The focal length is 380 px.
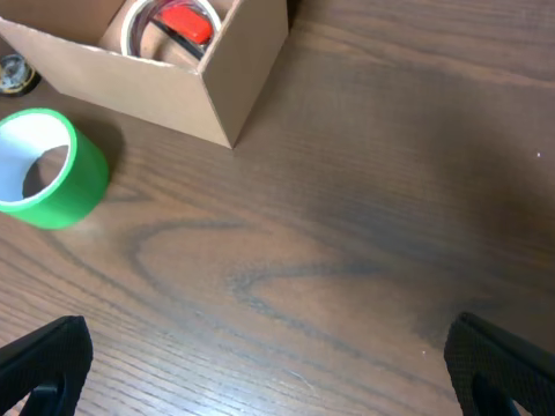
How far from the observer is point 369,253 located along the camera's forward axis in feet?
0.93

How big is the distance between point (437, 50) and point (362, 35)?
6.8 cm

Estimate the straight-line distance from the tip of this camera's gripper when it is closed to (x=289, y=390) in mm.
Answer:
186

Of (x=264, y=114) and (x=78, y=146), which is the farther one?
(x=264, y=114)

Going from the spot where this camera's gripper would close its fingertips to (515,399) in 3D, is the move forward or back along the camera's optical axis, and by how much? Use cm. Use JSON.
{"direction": "back", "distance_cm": 2.4}

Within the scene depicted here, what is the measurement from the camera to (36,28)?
1.017 ft

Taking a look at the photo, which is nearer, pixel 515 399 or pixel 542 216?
pixel 515 399

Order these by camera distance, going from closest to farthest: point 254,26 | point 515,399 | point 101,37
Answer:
point 515,399
point 254,26
point 101,37

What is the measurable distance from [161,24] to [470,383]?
1.272ft

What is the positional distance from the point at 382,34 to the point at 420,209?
0.17 m

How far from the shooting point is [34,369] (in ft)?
0.24

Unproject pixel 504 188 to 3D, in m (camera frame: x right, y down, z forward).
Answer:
(0.174, -0.015, 0.291)

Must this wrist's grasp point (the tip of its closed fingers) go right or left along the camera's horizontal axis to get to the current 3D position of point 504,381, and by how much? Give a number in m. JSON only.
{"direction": "right", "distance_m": 0.047}

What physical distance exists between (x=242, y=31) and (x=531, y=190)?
9.68 inches

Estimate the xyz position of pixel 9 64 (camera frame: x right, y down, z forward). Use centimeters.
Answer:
(-26.9, -14.5, 36.5)

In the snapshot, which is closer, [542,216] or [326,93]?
[542,216]

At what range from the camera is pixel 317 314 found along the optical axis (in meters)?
0.27

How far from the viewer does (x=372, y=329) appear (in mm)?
265

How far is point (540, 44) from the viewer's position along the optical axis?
331 millimetres

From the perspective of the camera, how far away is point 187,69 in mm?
230

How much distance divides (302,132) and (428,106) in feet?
0.36

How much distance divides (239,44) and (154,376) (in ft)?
0.81

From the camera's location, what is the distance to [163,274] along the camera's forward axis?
0.29 m

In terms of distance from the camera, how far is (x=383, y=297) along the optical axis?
0.892ft

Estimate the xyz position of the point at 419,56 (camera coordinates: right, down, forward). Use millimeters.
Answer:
(127, -136, 338)

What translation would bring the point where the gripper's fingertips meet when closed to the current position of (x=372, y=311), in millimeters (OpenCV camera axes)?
(71, 39, 175)

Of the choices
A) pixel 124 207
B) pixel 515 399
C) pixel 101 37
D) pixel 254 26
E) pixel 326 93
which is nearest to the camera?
pixel 515 399
